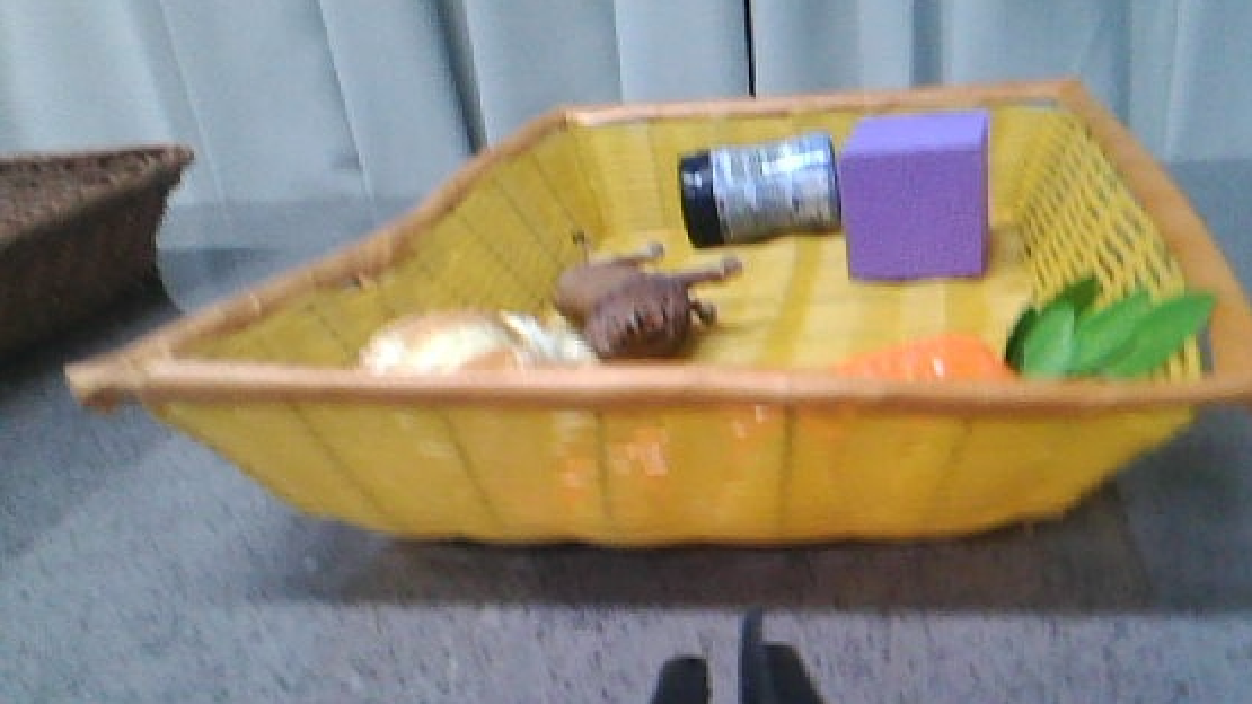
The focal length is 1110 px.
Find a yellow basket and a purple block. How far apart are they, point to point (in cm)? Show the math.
Yellow basket: at (736, 443), depth: about 26.0 cm
Purple block: at (912, 168), depth: about 47.7 cm
Offset across the image: about 14.1 cm
Depth offset = 47.7 - 26.0 = 21.7 cm
Distance = sqrt(offset across the image^2 + depth offset^2) = sqrt(14.1^2 + 21.7^2) = 25.9 cm
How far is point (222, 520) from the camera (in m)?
0.367
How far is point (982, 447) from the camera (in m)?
0.260
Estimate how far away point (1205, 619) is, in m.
0.274
